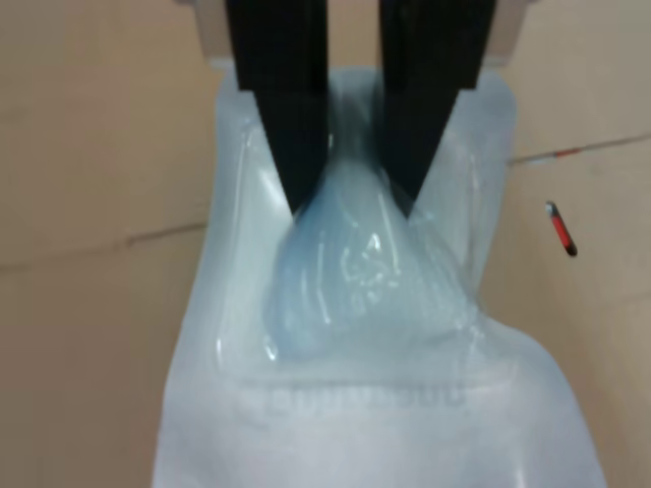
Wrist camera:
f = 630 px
**How far into the scene is the surface at (620, 63), counting from the camera (centimeters)? Digits only.**
34.3

**What's the distance from my viewpoint to the surface at (584, 230) (centimeters)? Digits only.**
29.5

**Need the closer of the surface at (2, 165) and the surface at (624, 137) to the camera.**
surface at (2, 165)

**How much greater is the camera distance to the surface at (580, 103) than to the surface at (15, 187) (centimeters)? Digits only.**
5.3

**What distance separates the surface at (584, 230) from the surface at (624, 137) (centimeters)? Digits only.**
6.2

**What depth does the camera see the surface at (100, 355) at (centimeters)? Digits only.**
25.0

**How long would a straight line from the surface at (580, 103) to the surface at (620, 63) be (centimeters)? Digits only.**
4.0

**Distance of the surface at (15, 187) relative to the surface at (100, 355) (centimeters)? Digits only.**
8.6

